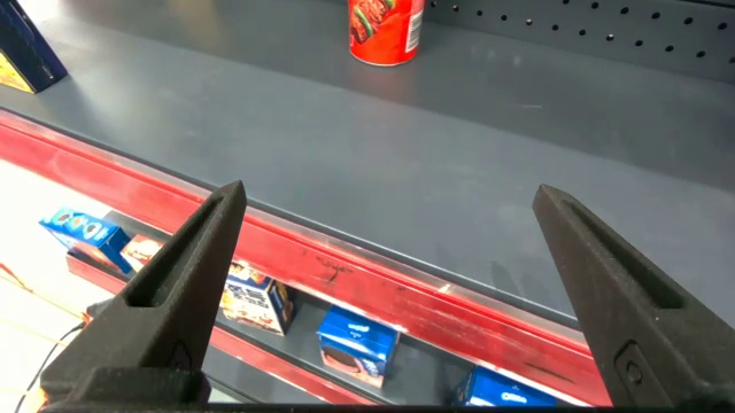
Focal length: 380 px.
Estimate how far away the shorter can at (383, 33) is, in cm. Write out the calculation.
True size ≈ 6.3 cm
Edge pixels: (349, 33), (419, 33)
Size in pixels = 419 - 349 = 70 px
Distance from the camera = focal length * true size / size in pixels = 380 * 6.3 / 70 = 34.2 cm
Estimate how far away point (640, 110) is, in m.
0.327
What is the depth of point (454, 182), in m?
0.270
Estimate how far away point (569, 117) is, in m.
0.318
